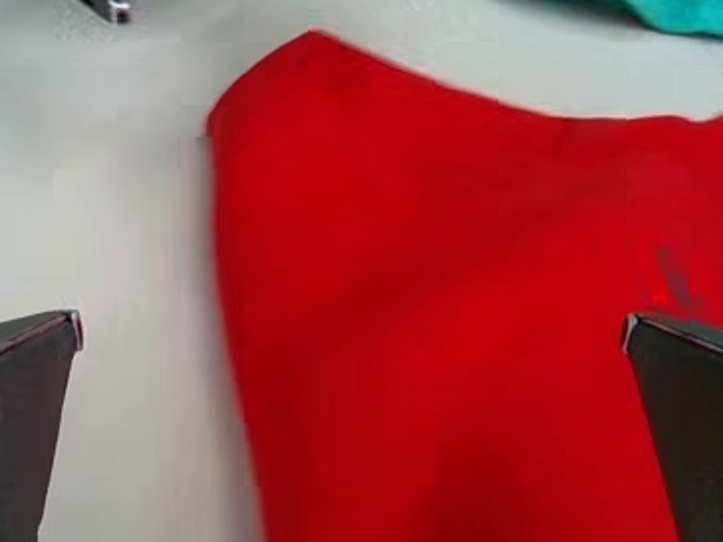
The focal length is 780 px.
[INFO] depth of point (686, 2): 42.2 centimeters
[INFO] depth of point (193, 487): 14.1 centimeters
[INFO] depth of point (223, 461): 14.6 centimeters
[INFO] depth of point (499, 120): 27.4 centimeters
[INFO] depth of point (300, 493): 13.9 centimeters
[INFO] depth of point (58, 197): 19.9 centimeters
